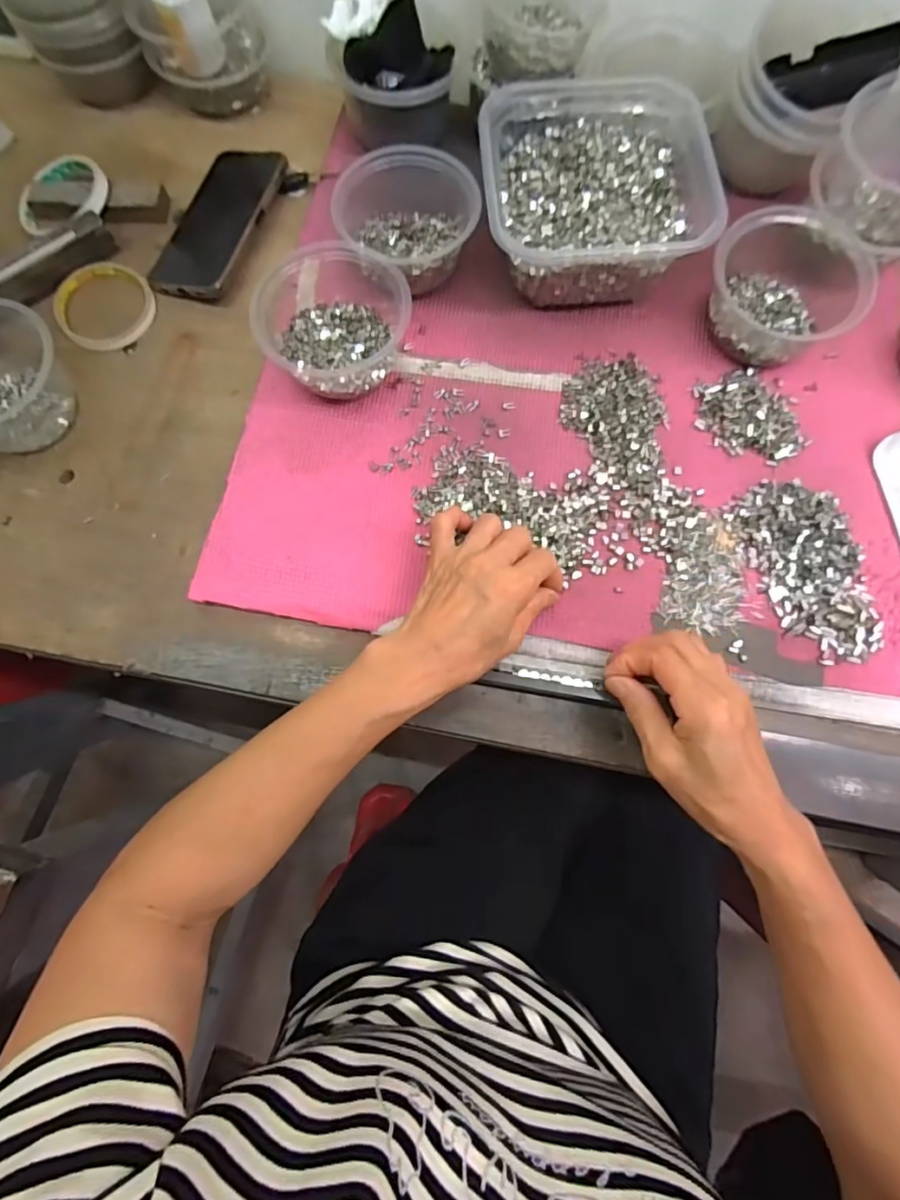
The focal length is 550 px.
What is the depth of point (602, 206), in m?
0.420
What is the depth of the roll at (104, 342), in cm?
48.1
